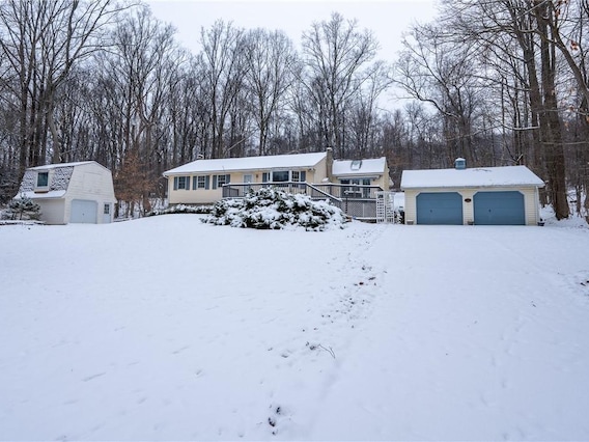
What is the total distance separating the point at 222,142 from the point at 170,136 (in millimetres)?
6234

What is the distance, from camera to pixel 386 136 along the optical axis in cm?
3481

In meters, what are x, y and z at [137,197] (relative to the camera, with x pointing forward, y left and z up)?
(24.59, 12.73, 1.88)

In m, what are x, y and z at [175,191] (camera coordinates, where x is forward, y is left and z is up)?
(22.54, 8.77, 2.17)

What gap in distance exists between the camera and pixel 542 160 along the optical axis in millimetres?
17933

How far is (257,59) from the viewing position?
30.4 m

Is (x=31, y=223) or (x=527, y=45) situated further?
(x=31, y=223)

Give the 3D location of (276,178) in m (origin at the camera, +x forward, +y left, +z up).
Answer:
(20.98, 1.26, 2.83)

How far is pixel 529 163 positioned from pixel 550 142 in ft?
34.4

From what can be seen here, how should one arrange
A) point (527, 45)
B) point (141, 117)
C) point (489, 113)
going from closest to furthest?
1. point (527, 45)
2. point (489, 113)
3. point (141, 117)

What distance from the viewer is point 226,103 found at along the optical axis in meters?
30.2

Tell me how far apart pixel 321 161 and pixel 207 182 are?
26.7 ft

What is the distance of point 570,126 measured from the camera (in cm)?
1718

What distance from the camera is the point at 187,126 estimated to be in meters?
31.7

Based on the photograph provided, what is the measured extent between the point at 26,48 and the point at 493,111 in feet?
112

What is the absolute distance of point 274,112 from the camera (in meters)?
31.3

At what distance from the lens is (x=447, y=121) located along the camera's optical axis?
89.0 ft

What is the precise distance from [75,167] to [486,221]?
24.0 m

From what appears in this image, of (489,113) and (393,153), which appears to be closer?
(489,113)

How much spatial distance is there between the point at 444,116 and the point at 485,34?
1758cm

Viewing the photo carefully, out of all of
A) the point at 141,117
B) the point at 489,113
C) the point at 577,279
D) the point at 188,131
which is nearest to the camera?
the point at 577,279

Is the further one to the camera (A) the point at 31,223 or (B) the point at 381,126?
(B) the point at 381,126

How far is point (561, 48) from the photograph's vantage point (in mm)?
10816
